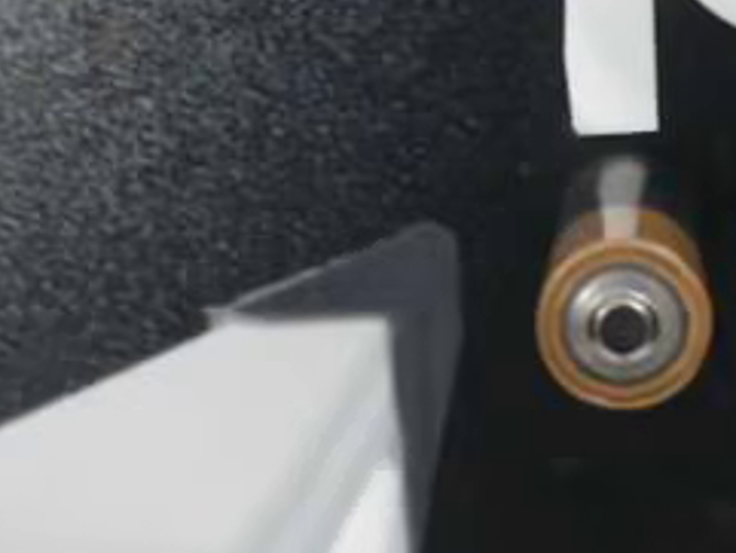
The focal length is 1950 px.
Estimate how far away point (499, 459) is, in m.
0.204
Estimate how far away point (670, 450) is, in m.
0.203
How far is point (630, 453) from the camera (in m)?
0.204
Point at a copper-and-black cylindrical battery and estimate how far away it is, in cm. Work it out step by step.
Pixel: (627, 300)
Endpoints: (545, 282), (703, 282)
Span in the image = 703 - 545 = 158 px
True span ~ 1.3 cm
Distance from the camera = focal length * true span / span in the image = 1950 * 1.3 / 158 = 16.0 cm
